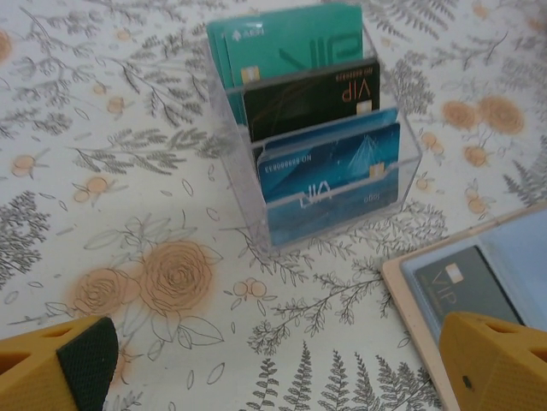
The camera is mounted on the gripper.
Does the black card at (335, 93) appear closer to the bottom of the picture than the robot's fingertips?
no
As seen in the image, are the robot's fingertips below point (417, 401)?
no
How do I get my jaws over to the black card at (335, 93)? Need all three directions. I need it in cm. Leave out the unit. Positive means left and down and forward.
-3.5, -4.7, 13.6
